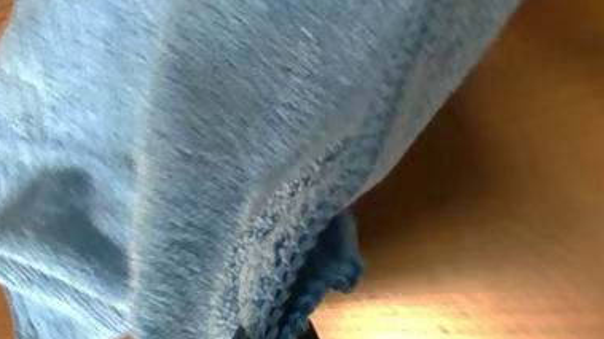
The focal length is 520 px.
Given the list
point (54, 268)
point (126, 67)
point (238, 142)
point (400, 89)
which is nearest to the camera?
point (400, 89)

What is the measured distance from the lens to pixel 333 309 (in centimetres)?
19.7

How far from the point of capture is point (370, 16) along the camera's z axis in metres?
0.174

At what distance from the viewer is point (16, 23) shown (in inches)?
9.56

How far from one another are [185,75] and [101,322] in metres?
0.131

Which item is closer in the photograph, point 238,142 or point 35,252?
point 238,142

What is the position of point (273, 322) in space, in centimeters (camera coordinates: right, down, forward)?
(-0.5, 2.4, 8.2)

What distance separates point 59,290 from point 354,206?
158 millimetres

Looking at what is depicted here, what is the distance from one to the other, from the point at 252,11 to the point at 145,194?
87 millimetres

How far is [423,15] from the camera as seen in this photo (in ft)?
0.532

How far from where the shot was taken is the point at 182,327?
0.695 ft

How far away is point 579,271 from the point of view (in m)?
0.160

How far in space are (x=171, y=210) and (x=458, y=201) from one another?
11.0 cm

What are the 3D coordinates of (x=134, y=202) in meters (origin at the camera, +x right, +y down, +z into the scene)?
(-0.074, 0.015, 0.223)

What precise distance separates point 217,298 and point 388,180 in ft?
0.267

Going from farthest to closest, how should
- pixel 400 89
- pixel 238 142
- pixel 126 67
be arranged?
pixel 126 67 → pixel 238 142 → pixel 400 89

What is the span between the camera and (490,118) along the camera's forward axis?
16.5 centimetres

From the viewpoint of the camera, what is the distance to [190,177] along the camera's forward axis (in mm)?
204

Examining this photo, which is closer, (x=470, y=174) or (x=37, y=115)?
(x=470, y=174)

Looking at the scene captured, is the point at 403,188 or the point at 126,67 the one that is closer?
the point at 403,188

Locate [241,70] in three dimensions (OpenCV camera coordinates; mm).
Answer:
(-23, -37, 193)

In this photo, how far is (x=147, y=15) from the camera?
21.2 centimetres

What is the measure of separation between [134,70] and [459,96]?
5.21 inches
